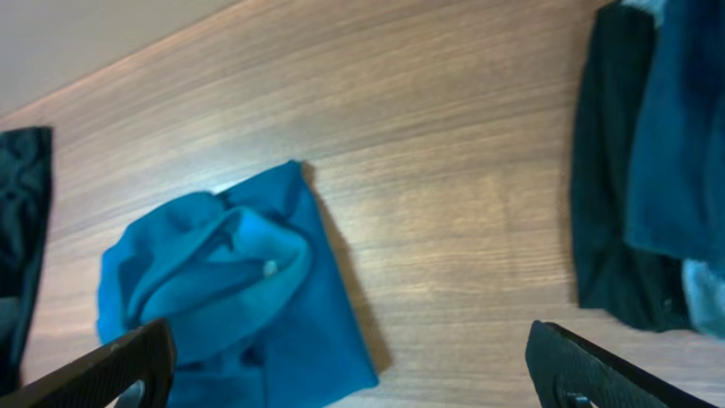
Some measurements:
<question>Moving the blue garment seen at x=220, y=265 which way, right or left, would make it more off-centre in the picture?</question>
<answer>left</answer>
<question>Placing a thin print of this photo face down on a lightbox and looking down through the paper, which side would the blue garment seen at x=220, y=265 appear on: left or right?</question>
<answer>right</answer>
